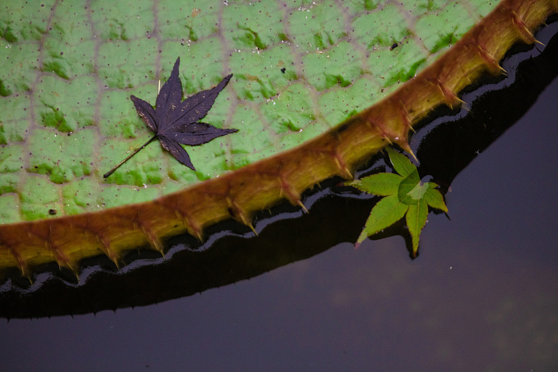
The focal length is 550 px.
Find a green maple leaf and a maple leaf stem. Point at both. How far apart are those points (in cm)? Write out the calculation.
Green maple leaf: at (400, 199), depth: about 33.3 cm
Maple leaf stem: at (128, 157), depth: about 30.0 cm
Difference across the image: about 15.8 cm
Depth difference = 33.3 - 30.0 = 3.3 cm
Distance = sqrt(difference across the image^2 + depth difference^2) = sqrt(15.8^2 + 3.3^2) = 16.1 cm
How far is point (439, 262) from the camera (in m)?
0.337
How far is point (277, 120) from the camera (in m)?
0.300
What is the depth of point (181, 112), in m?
0.302
